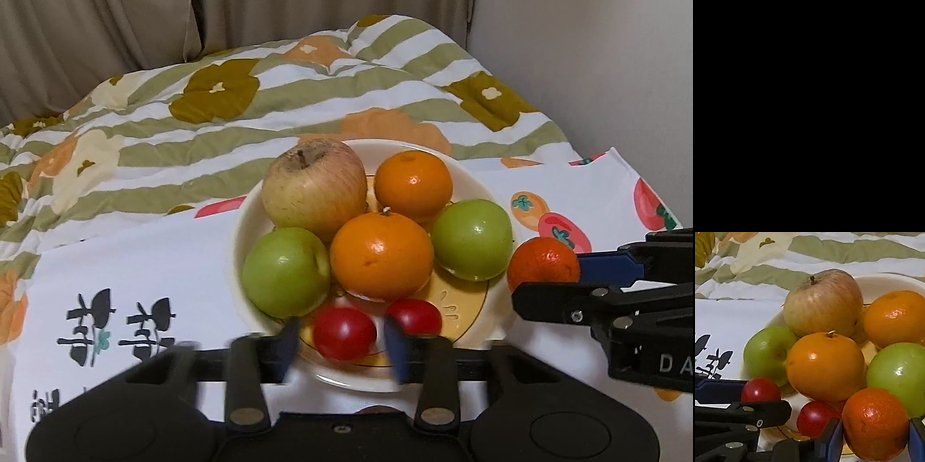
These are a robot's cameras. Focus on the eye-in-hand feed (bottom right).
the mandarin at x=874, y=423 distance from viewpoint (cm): 12.5
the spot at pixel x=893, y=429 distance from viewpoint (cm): 12.4
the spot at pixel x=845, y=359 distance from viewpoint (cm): 22.1
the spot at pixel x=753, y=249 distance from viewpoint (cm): 99.2
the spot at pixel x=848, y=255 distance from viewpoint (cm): 76.2
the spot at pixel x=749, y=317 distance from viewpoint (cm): 40.3
